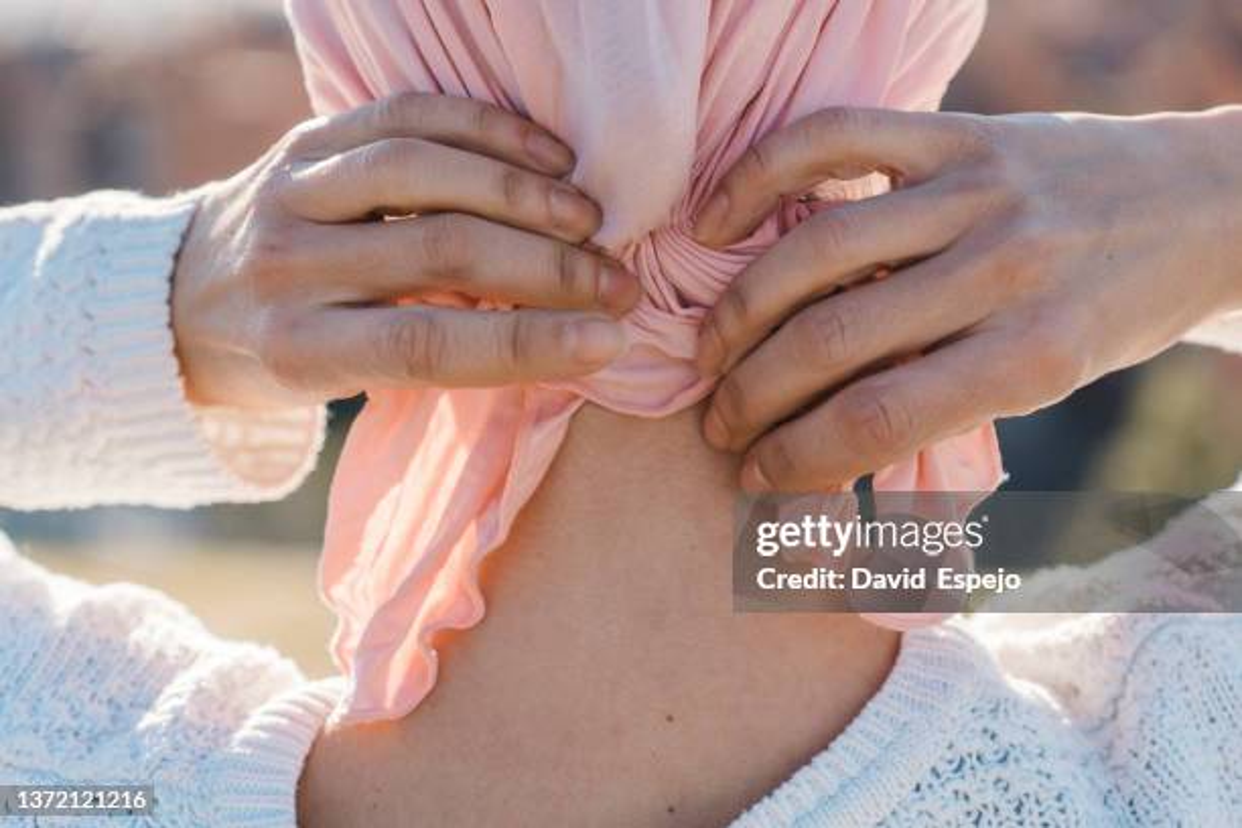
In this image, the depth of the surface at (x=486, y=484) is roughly 54.3 centimeters.
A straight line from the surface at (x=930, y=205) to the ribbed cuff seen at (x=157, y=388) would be 21.2 centimeters long.
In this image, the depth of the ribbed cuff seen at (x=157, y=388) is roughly 60.5 centimeters.
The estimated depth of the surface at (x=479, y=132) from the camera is 53.7 centimeters.
